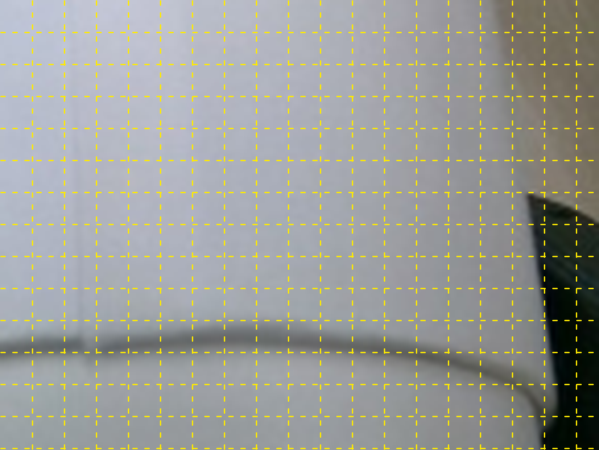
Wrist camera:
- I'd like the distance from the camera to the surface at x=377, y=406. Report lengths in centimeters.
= 5.6
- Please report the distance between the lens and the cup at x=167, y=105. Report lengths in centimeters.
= 5.6
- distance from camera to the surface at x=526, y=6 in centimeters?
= 22.5
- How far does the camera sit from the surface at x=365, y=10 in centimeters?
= 6.3
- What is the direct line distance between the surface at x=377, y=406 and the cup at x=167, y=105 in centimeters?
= 2.2
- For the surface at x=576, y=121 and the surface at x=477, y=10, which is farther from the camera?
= surface at x=576, y=121
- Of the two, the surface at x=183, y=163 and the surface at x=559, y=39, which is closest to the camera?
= surface at x=183, y=163
